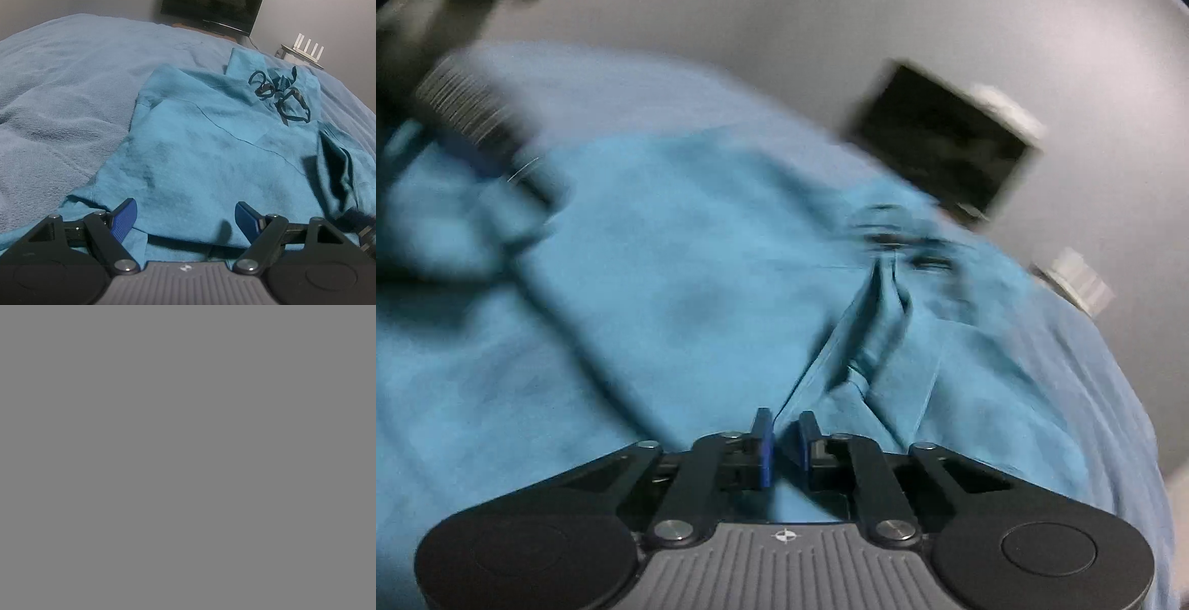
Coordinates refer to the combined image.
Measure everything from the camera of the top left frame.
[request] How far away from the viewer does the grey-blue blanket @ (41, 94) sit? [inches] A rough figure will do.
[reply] 10
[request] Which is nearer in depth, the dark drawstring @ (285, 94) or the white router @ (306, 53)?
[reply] dark drawstring
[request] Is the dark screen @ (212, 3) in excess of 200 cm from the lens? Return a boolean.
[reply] false
